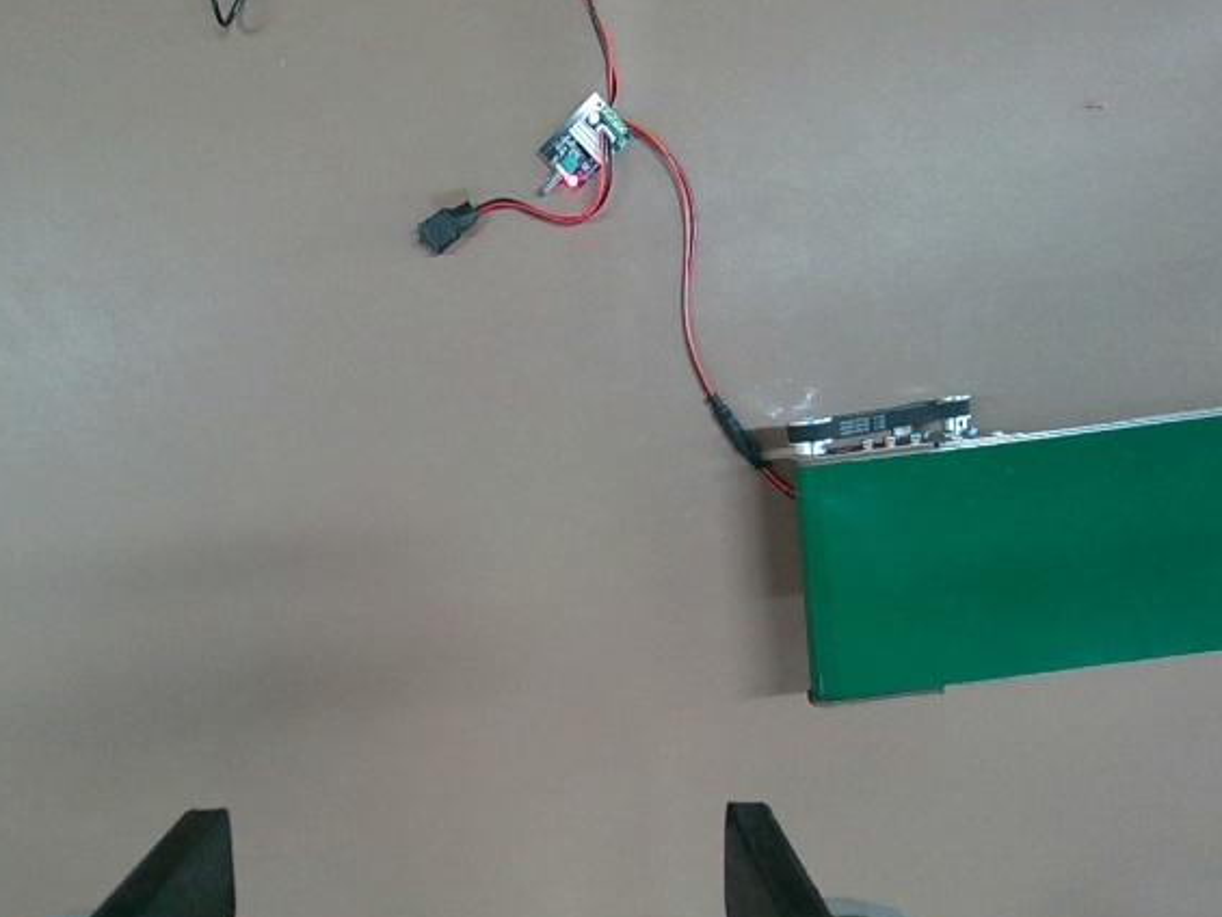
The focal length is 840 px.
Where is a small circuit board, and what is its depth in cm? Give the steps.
Location: (569, 152)
Edges: (541, 188), (615, 114)
Size in pixels = sqrt((615 - 541)^2 + (188 - 114)^2) = 105 px
True size ≈ 6.3 cm
Distance = focal length * true size / size in pixels = 840 * 6.3 / 105 = 50.4 cm
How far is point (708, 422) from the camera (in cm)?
56.1
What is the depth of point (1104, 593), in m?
0.503
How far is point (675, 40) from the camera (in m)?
0.520
